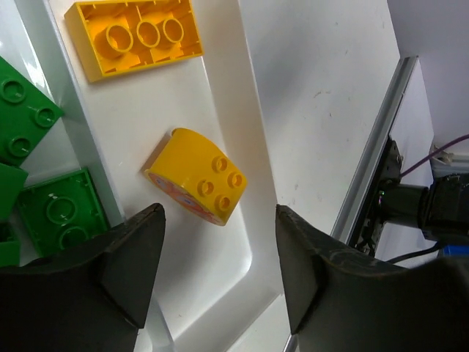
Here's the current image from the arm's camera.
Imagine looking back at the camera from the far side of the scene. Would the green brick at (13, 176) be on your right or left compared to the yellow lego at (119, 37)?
right
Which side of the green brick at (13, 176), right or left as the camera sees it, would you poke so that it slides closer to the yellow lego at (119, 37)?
left
